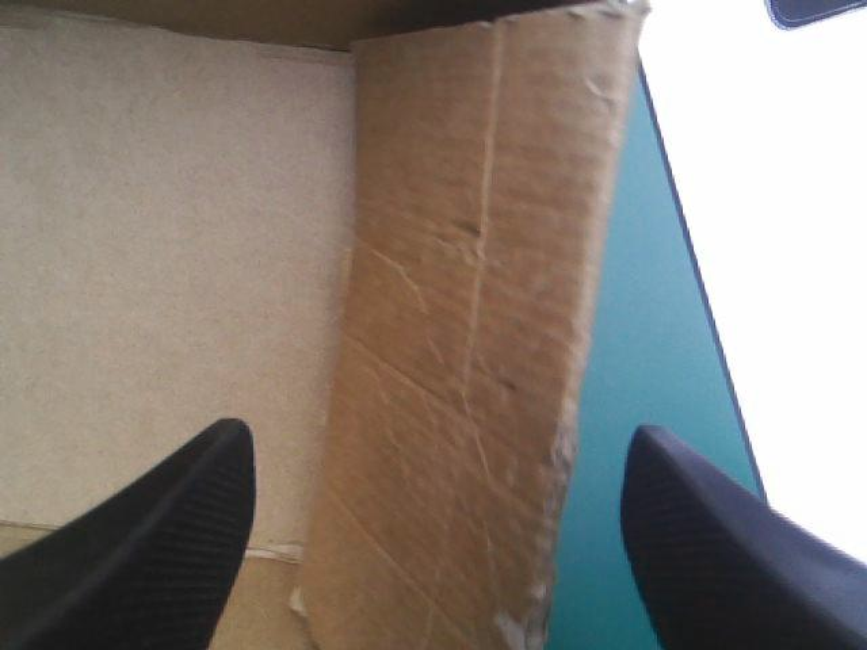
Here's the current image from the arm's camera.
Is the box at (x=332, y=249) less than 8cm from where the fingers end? no
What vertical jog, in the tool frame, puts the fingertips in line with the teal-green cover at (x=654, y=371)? down: 4.0cm
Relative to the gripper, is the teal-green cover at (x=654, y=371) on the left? no
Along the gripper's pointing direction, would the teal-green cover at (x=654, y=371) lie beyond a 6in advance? no
